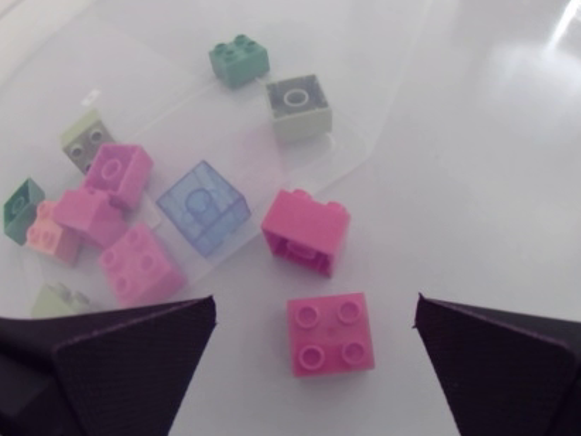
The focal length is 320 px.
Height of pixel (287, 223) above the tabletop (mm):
31
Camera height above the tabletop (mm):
144
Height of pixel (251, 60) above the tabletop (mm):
15
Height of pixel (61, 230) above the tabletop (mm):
29
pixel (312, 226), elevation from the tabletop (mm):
31
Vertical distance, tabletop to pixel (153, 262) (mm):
24
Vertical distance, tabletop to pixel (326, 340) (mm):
20
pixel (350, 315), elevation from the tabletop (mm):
19
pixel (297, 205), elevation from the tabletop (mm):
31
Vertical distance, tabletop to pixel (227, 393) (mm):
0
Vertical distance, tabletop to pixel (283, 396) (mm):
0
